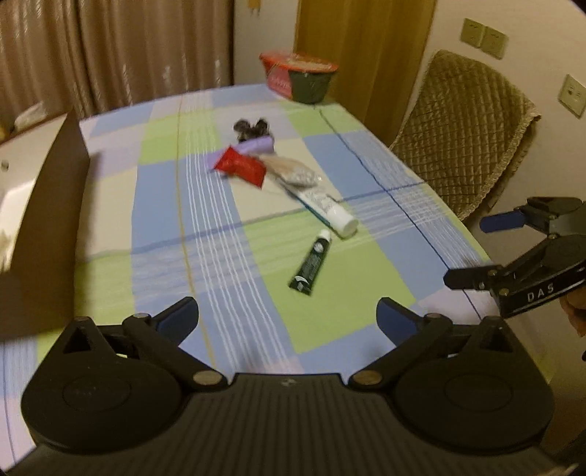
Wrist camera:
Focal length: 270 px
The white tube at (320,204) appears at a camera distance of 33.7 centimeters.
The red packet at (233,162) is roughly 3.2 centimeters across.
Physically, the red packet at (233,162) is about 6.9 centimeters in length.
Judging by eye, the red packet at (233,162) is 37.0 centimeters from the camera.
